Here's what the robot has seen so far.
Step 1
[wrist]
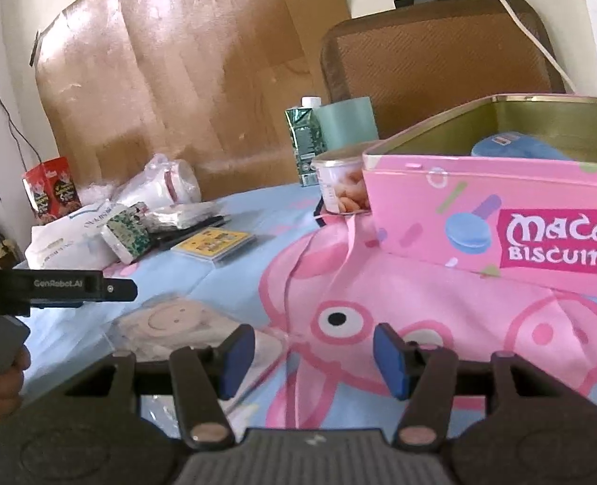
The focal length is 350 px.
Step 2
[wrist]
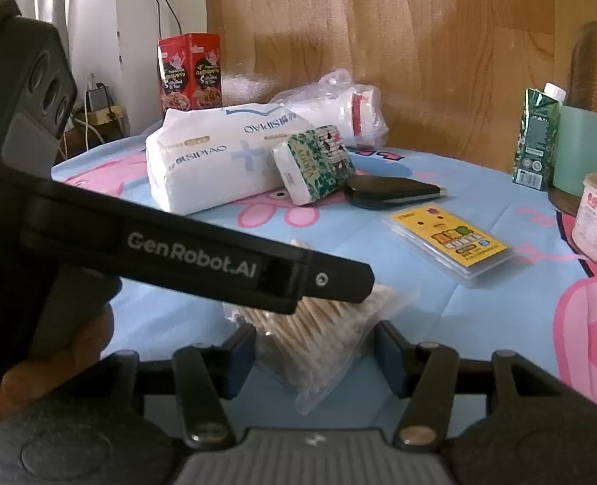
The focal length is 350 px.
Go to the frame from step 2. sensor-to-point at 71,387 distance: 6.4 centimeters.
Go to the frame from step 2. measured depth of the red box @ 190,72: 52.7 centimeters.
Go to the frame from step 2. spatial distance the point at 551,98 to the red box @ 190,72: 53.8 centimeters.
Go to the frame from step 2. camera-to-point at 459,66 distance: 41.4 centimeters.
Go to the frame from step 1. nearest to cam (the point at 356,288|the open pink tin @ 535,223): The open pink tin @ 535,223.
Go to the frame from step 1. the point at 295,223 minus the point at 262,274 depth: 9.8 centimeters.
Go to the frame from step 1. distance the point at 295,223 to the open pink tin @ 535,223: 23.9 centimeters.
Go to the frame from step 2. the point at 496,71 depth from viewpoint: 38.7 centimeters.
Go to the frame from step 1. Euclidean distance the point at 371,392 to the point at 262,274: 13.6 centimeters.
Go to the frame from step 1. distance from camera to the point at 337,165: 32.0 centimeters.
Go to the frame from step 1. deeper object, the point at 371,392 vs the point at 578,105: The point at 578,105.
